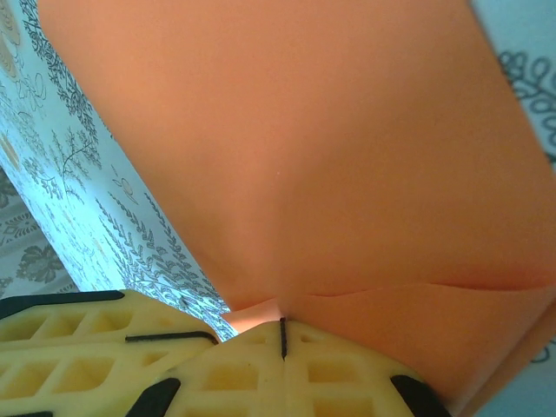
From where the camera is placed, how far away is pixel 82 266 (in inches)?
13.85

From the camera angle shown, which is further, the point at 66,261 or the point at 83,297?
the point at 66,261

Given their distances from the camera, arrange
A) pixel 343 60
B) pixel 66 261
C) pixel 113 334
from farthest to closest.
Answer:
pixel 66 261
pixel 113 334
pixel 343 60

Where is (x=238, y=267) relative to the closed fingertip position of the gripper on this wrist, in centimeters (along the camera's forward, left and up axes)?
(0.3, 1.3, 1.9)

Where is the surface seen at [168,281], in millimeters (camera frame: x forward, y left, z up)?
(156, 52, -34)

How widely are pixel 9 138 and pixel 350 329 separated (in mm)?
339

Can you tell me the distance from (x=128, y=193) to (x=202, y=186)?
2.50 inches

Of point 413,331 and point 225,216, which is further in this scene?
point 225,216

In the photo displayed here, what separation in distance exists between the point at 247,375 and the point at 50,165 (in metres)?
0.216

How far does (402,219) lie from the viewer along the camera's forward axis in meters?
0.052

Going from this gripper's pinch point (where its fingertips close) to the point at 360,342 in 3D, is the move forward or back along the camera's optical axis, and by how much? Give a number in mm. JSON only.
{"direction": "back", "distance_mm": 20}

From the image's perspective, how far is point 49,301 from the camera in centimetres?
10.1

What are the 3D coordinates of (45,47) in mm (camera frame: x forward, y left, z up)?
(123, 86, 59)

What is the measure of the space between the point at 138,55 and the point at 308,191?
55 mm

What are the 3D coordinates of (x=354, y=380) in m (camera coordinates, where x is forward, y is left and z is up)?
(0.067, -0.015, -0.034)

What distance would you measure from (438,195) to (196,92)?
5.3 cm

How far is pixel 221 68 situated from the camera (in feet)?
0.209

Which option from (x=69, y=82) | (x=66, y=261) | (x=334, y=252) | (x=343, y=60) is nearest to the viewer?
(x=343, y=60)

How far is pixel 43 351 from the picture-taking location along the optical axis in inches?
3.19

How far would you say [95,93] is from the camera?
4.23 inches

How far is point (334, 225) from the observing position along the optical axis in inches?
2.46

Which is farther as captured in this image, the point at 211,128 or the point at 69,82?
the point at 69,82

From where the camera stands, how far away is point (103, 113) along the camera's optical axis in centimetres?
11.2

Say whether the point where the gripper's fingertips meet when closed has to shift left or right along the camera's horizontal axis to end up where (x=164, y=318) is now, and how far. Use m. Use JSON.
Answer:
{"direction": "left", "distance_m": 0.033}

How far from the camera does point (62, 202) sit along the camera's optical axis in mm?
251

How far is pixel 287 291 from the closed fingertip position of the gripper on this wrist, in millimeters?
17

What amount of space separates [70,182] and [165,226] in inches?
4.49
